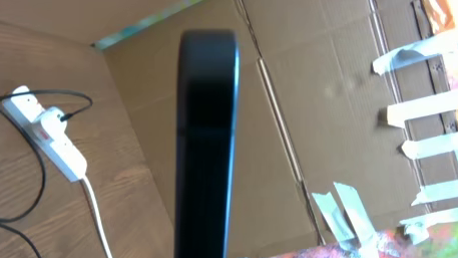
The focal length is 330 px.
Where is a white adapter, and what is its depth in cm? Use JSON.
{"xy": [38, 120], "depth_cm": 57.5}
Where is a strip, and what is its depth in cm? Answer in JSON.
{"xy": [444, 43], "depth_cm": 82.4}
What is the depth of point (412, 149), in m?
0.896
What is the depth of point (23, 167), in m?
0.560
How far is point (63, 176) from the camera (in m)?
0.652
